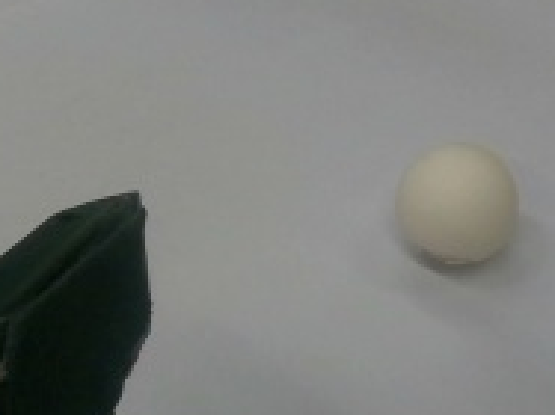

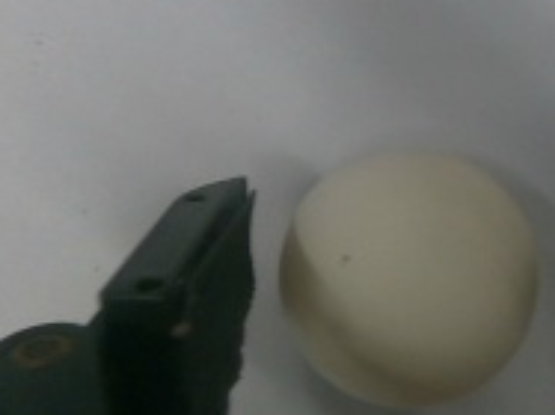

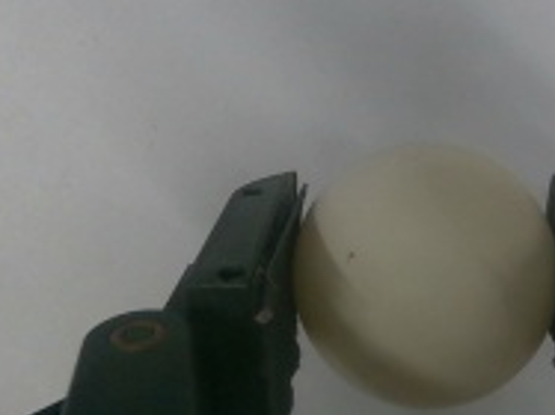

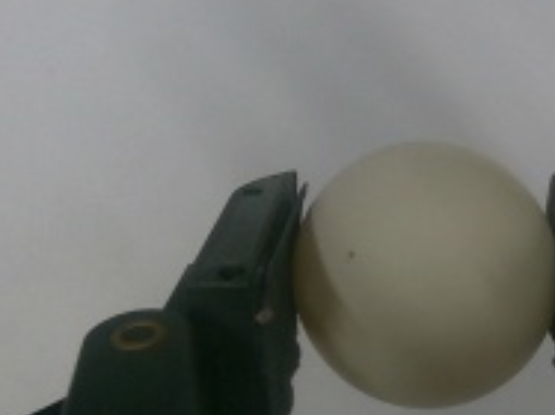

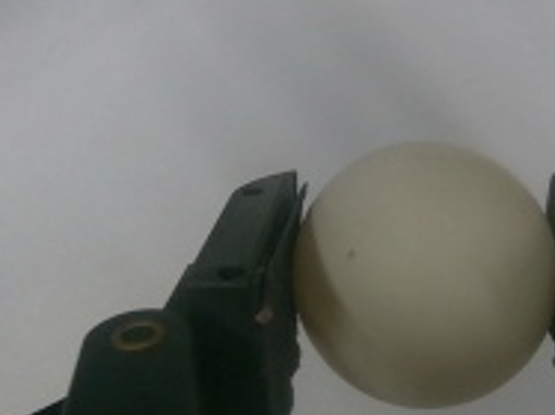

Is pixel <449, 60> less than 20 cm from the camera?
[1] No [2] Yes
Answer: [1]
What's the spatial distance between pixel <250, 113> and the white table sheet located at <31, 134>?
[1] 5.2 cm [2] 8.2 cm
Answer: [2]
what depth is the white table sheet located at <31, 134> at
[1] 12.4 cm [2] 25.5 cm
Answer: [2]
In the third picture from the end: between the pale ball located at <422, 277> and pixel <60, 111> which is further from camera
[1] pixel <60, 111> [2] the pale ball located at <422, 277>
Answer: [1]
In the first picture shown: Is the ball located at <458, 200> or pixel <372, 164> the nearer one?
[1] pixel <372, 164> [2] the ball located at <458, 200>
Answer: [2]
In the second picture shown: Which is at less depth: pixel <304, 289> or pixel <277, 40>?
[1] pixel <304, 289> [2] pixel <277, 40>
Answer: [1]
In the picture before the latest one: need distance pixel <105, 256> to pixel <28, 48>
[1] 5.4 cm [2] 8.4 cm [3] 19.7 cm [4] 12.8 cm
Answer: [2]
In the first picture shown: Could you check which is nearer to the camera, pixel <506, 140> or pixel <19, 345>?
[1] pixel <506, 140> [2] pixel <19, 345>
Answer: [2]
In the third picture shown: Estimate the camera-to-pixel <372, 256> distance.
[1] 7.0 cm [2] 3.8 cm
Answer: [1]
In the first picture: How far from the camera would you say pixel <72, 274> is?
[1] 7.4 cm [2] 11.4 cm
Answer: [1]
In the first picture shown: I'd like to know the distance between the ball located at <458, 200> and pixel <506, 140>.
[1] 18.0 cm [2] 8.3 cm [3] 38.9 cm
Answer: [2]
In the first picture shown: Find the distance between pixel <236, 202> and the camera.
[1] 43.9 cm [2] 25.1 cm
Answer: [2]
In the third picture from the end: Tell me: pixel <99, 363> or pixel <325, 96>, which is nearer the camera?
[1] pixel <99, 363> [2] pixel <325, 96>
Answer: [1]
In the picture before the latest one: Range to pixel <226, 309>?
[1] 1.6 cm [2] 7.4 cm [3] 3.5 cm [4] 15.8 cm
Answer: [2]
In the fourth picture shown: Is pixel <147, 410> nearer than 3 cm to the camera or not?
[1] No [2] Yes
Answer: [1]
